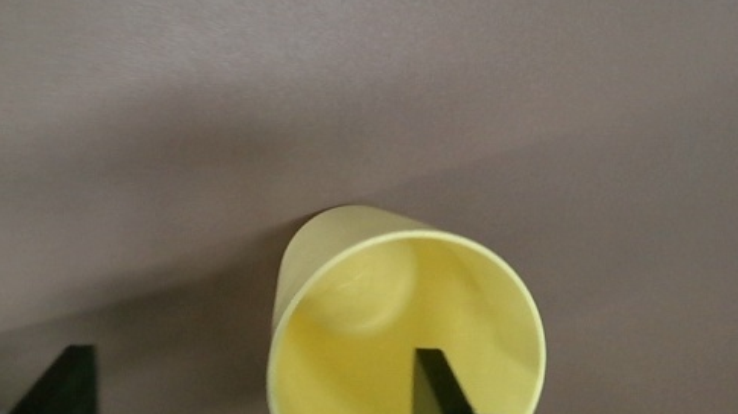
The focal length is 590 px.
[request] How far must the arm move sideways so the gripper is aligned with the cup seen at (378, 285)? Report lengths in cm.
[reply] Right 4.5 centimeters.
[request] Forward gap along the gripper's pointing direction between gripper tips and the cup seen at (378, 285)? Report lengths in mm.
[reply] 76 millimeters.
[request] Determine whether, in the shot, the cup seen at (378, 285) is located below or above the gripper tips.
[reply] Above.
